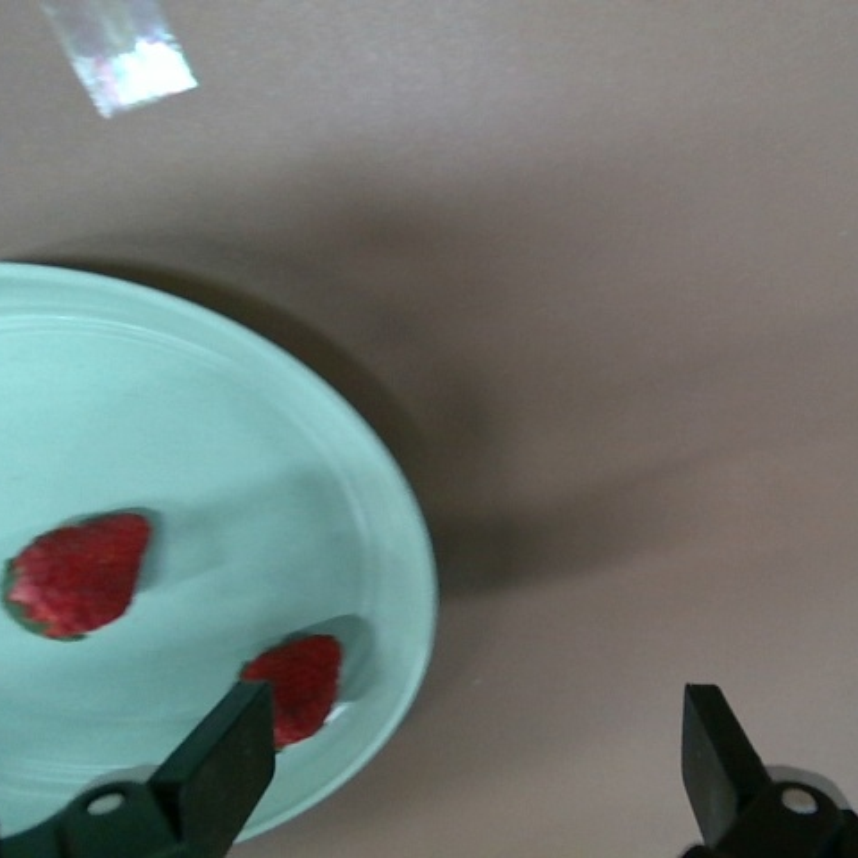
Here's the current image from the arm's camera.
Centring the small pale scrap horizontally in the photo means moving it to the right.
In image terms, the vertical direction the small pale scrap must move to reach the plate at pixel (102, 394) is down.
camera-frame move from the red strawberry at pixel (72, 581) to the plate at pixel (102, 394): 0.7 centimetres right, 5.1 centimetres up and 0.3 centimetres forward
